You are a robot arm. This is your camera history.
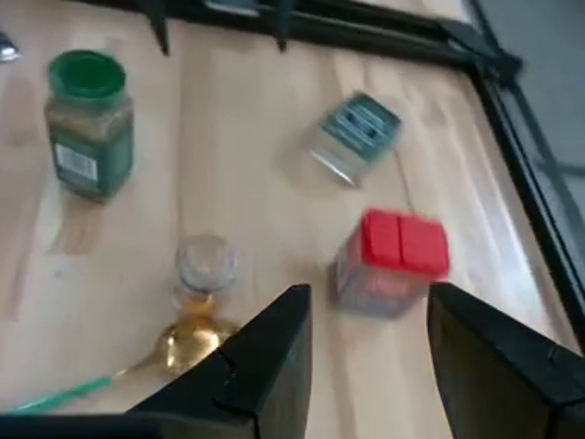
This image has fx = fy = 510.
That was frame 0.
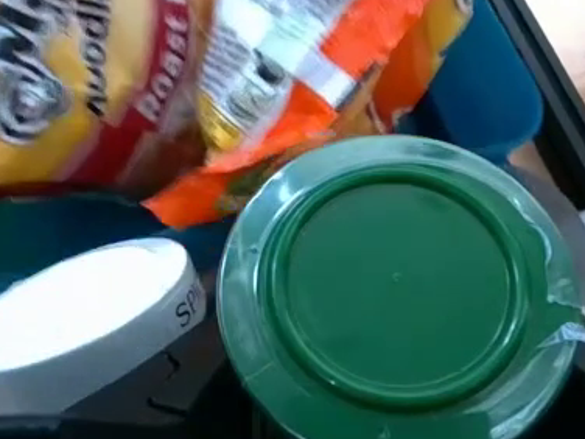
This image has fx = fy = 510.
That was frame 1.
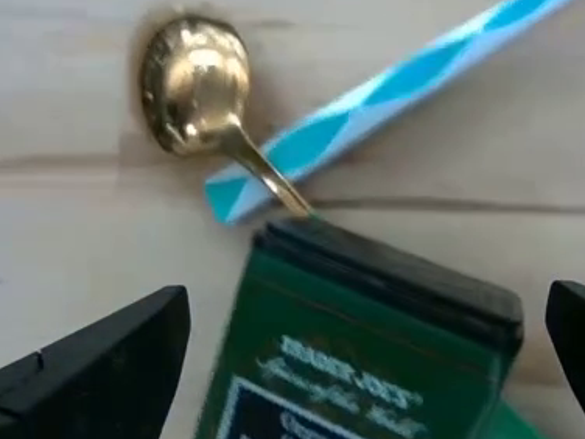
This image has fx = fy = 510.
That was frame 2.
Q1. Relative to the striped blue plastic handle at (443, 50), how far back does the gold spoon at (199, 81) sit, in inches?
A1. 1.2

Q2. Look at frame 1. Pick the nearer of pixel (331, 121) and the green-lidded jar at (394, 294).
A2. green-lidded jar at (394, 294)

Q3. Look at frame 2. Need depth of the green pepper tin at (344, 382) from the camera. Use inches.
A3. 4.0

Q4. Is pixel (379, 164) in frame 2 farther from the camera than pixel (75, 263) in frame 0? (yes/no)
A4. no

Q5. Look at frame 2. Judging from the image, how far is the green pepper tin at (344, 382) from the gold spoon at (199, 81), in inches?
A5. 4.0

